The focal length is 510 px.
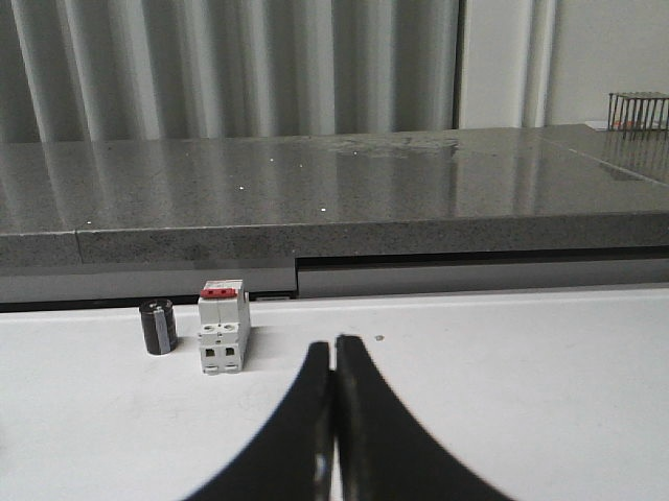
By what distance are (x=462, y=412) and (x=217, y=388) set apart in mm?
202

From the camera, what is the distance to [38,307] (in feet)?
1.929

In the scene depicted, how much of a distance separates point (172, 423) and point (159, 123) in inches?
30.58

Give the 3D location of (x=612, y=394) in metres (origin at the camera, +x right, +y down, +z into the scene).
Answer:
(0.225, 0.125, 0.416)

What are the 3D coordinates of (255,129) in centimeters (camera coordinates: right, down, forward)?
(-15.7, -22.6, 107.0)

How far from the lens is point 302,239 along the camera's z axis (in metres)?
0.546

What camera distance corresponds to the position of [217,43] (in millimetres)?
1007

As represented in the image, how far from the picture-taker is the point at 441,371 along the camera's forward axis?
0.452 meters

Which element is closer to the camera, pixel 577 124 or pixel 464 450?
pixel 464 450

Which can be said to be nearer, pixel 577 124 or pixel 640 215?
pixel 640 215

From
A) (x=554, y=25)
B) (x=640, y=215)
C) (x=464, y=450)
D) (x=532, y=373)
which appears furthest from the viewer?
(x=554, y=25)

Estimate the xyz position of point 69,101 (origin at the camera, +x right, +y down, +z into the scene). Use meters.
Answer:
(-0.534, -0.279, 1.060)

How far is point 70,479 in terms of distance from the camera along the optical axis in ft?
1.164

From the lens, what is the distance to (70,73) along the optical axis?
41.00 inches

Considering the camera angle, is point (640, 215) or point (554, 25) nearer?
point (640, 215)

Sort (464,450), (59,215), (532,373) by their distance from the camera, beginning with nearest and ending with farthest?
(464,450), (532,373), (59,215)

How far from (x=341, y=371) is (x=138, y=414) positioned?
373 mm

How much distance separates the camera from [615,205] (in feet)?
1.849

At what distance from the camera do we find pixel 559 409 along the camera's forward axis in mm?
401

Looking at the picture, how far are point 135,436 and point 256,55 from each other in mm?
788

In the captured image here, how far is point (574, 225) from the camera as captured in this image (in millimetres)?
543

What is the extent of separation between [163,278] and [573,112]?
87.8 centimetres

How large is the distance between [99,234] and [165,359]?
0.158 metres
